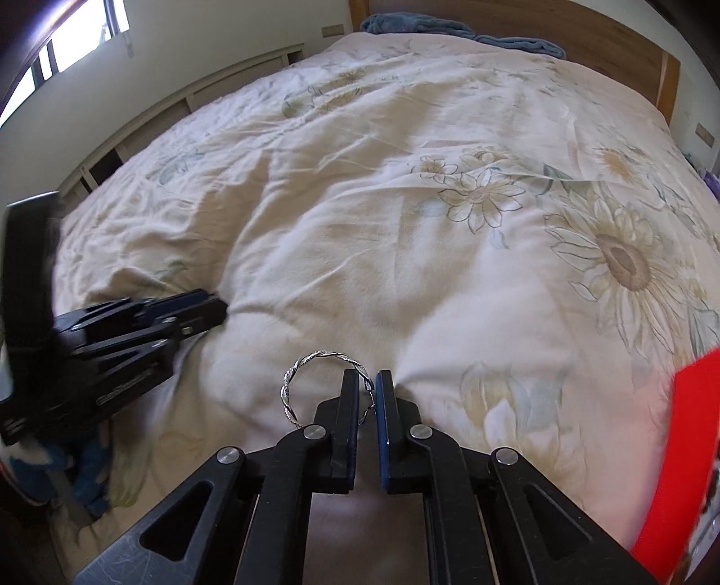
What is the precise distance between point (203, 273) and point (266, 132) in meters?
0.22

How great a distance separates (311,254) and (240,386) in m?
0.08

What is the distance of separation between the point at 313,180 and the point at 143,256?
150 mm

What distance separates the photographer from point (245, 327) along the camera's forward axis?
0.453ft

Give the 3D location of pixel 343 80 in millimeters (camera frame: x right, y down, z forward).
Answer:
(-44, -431, 397)

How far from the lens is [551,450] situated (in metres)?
0.08

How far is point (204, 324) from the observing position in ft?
0.48

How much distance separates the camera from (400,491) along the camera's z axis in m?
0.06

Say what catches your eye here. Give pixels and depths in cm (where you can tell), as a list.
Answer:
- bedspread (450, 269): 14.1 cm
- twisted silver bangle (311, 378)

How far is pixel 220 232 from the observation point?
0.18 m

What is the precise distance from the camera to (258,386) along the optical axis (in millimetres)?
120

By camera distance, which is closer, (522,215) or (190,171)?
(522,215)

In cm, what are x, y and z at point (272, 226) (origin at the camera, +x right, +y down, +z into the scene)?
(-6.4, -5.5, 17.7)

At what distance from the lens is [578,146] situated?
0.21m

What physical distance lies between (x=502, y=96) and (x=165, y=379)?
0.51m

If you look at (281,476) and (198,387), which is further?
(198,387)

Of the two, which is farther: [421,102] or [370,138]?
[421,102]

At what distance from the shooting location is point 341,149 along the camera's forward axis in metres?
0.20
